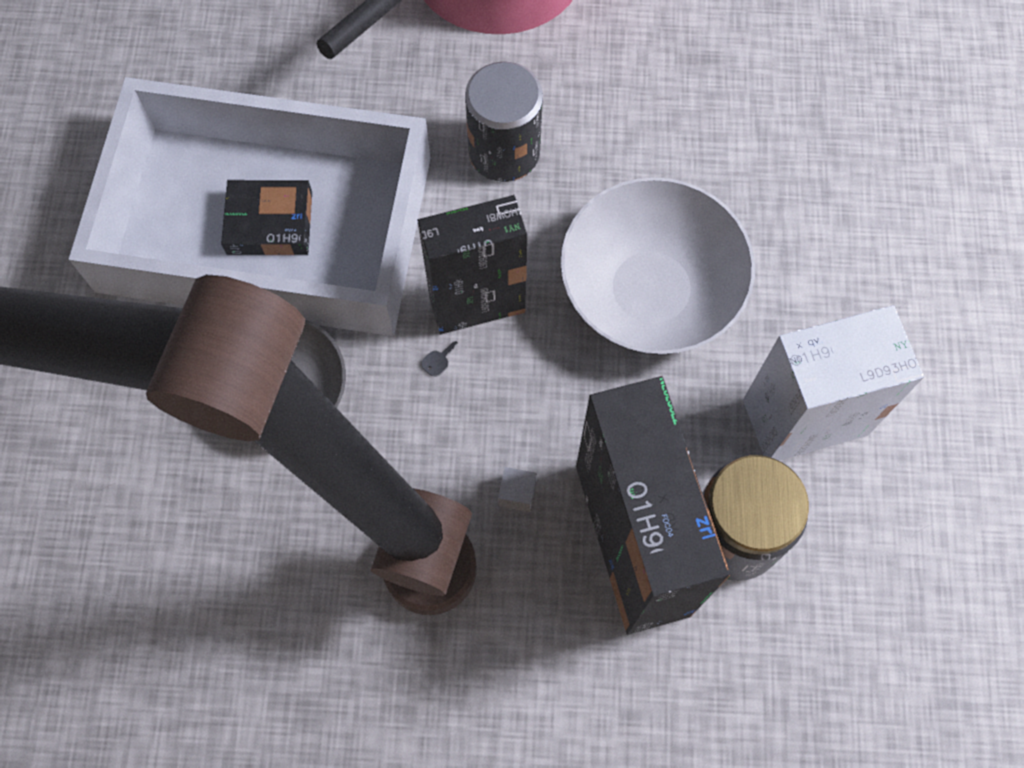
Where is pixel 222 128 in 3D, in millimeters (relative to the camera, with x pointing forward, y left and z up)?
(1213, 294, 260)

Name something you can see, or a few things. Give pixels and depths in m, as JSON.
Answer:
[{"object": "bowl", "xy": [658, 265], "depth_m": 1.185}]

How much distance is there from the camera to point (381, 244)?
119.3 centimetres

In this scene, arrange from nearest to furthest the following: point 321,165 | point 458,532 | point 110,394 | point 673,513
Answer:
1. point 673,513
2. point 458,532
3. point 110,394
4. point 321,165

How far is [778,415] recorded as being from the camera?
1045 mm

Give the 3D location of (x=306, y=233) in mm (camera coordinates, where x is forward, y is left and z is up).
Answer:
(1176, 203, 148)

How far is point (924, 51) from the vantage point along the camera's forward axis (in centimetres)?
127.4

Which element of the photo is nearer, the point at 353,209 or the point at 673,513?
the point at 673,513

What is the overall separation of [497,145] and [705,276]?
24.0cm

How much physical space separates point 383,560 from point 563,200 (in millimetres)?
450

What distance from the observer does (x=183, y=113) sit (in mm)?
1197

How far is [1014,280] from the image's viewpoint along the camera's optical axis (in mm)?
1185

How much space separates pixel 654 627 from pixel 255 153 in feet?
2.038

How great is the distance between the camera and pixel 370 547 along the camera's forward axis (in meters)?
1.094

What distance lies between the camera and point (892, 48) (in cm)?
127.6

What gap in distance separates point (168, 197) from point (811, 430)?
67.3 cm

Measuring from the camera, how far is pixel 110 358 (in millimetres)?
667

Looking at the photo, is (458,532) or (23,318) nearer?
(23,318)
